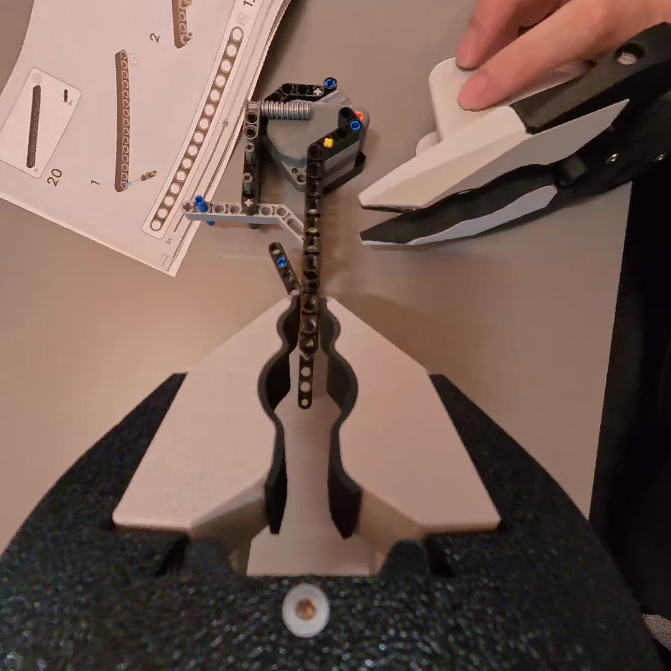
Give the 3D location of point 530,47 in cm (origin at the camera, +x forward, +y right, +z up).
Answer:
(16.0, 7.5, 11.2)

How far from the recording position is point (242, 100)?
221 mm

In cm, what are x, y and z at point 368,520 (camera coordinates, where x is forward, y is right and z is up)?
(6.9, 0.5, -3.3)

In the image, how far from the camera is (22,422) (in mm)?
211

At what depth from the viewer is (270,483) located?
0.07 m

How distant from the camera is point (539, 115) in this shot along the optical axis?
14.9 cm

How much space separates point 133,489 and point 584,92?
18.4cm

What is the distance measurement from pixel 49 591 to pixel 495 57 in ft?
0.70

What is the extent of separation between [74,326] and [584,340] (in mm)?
305

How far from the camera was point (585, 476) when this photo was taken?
24.5 cm

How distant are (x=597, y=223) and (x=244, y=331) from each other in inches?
9.47

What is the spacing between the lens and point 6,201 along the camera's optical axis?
8.43 inches

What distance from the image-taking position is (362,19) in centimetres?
23.9

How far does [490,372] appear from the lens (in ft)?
0.80

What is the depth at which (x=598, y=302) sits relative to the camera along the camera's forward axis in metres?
0.25

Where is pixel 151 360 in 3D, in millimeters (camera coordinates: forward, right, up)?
(221, -109, -15)
